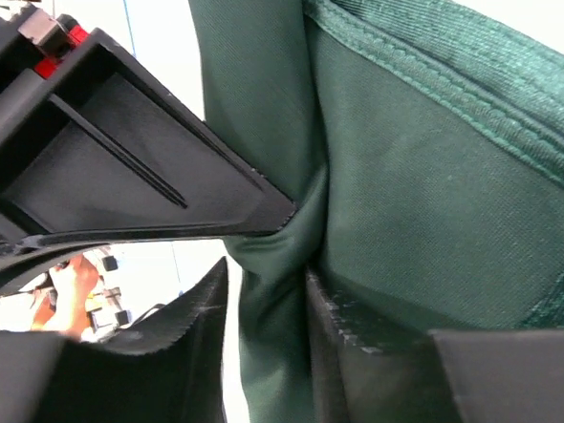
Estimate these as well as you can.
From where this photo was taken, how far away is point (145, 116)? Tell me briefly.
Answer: Depth: 118 millimetres.
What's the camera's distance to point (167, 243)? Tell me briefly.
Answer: 347 millimetres, roughly.
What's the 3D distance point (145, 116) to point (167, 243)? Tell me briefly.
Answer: Approximately 246 millimetres.
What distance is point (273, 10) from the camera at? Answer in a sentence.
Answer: The camera is 112 millimetres from point (273, 10).
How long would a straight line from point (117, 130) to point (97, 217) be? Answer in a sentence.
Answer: They're about 28 millimetres apart.
